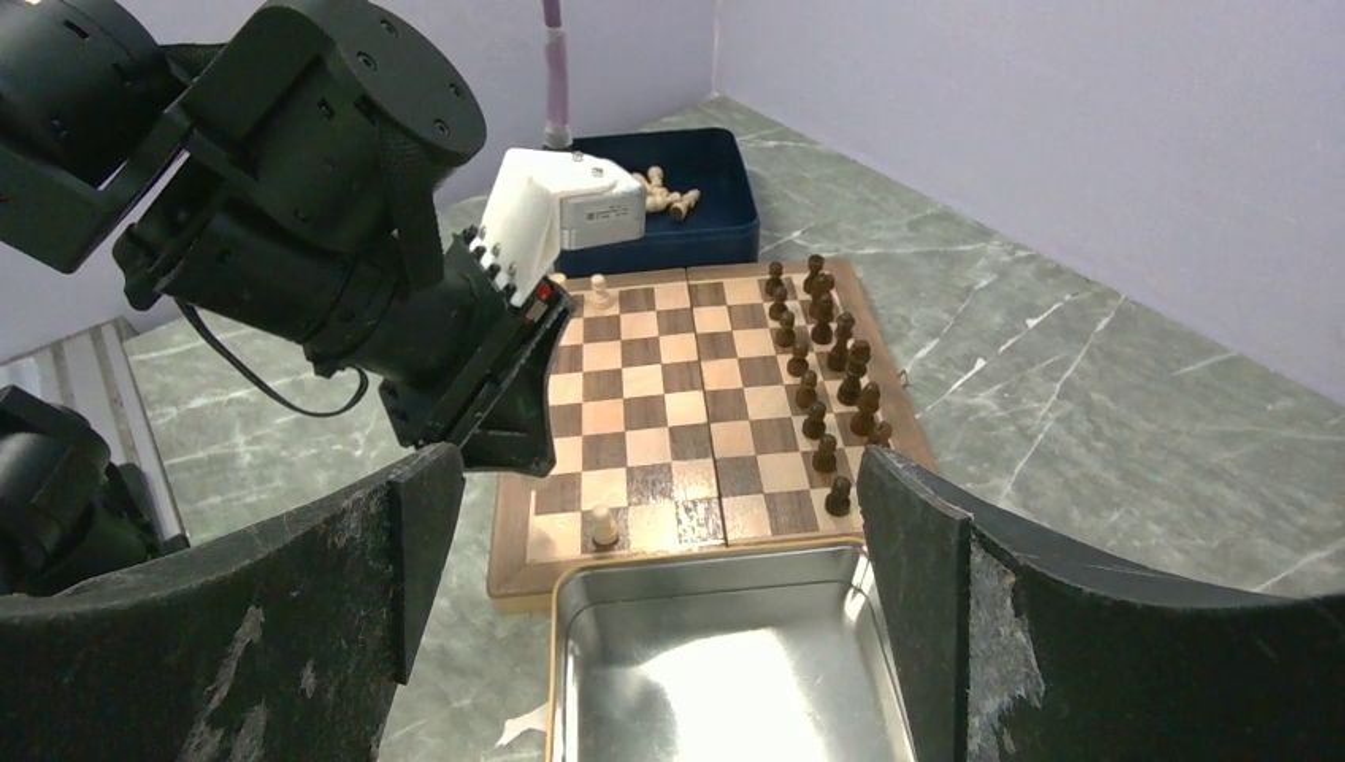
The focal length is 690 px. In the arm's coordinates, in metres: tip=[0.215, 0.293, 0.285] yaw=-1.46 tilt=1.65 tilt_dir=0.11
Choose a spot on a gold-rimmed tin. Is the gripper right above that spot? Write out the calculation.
Gold-rimmed tin: pixel (730, 665)
Going straight down, the gripper lands: below the image
Offset right in the image ≈ 0.024 m
Offset up in the image ≈ 0.066 m
Image right, in the arm's axes = (cos(yaw), sin(yaw)) = (cos(-1.46), sin(-1.46)) = (0.111, -0.994)
Image up, in the arm's axes = (-sin(yaw), cos(yaw)) = (0.994, 0.111)
Move = offset right × image right + offset up × image up = 0.024 × (0.111, -0.994) + 0.066 × (0.994, 0.111) = (0.068, -0.017) m
New position = tip + move = (0.215, 0.293) + (0.068, -0.017) = (0.283, 0.276) m
Length of the move = √(0.068² + (-0.017)²) = 0.070 m
Lined up (within 0.02 m)? 0.070 ≥ 0.02, so no
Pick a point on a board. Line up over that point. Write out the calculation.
Board: pixel (516, 577)
Going straight down, the gripper lands: below the image
Offset right in the image ≈ -0.100 m
Offset up in the image ≈ 0.111 m
Image right, in the arm's axes = (cos(yaw), sin(yaw)) = (cos(-1.46), sin(-1.46)) = (0.111, -0.994)
Image up, in the arm's axes = (-sin(yaw), cos(yaw)) = (0.994, 0.111)
Move = offset right × image right + offset up × image up = -0.100 × (0.111, -0.994) + 0.111 × (0.994, 0.111) = (0.099, 0.112) m
New position = tip + move = (0.215, 0.293) + (0.099, 0.112) = (0.314, 0.405) m
Length of the move = √(0.099² + 0.112²) = 0.149 m
Lined up to begin with (within 0.02 m)? 0.149 ≥ 0.02, so no
